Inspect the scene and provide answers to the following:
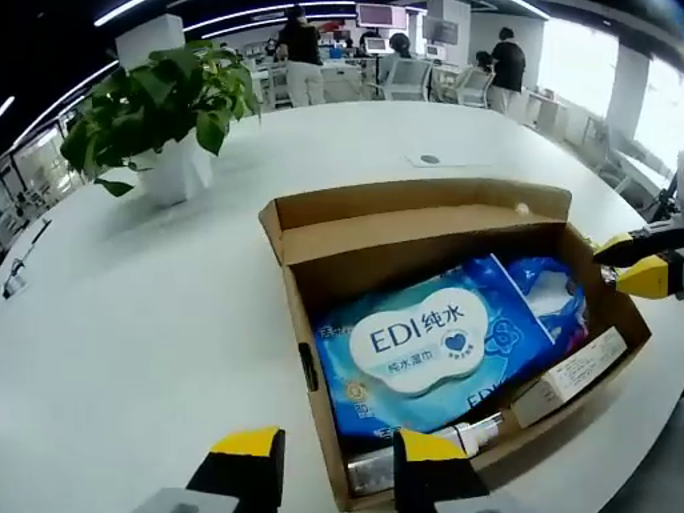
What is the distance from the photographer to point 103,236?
1.365 feet

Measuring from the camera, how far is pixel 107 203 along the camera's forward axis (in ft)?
1.744

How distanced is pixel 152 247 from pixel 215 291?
0.581 ft

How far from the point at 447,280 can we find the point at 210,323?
0.232 metres

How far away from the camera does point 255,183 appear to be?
47.2 centimetres

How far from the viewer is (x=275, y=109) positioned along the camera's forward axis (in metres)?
2.614

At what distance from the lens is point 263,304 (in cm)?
27.6

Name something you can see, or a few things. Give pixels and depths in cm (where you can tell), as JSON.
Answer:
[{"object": "table", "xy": [100, 341], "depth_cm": 24.2}, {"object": "open brown shoe box", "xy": [307, 355], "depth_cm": 14.5}, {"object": "long white carton", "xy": [574, 369], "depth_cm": 13.9}, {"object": "blue wipes pack", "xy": [422, 348], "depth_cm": 18.7}, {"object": "small tube", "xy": [378, 471], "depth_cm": 13.5}, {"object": "potted plant", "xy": [167, 100]}]

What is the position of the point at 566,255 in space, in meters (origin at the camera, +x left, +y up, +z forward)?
(-0.240, 0.013, 0.233)

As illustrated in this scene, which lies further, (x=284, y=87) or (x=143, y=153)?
(x=284, y=87)

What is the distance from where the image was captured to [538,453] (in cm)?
14.8

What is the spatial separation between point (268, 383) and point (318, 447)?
69 millimetres

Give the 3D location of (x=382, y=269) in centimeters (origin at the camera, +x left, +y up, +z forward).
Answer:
(-3.0, -1.0, 20.9)

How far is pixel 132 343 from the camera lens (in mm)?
242

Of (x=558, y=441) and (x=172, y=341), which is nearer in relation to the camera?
(x=558, y=441)

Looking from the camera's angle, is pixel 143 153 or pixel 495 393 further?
pixel 143 153

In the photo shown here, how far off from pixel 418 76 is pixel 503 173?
2.305 m

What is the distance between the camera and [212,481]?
2.05 inches
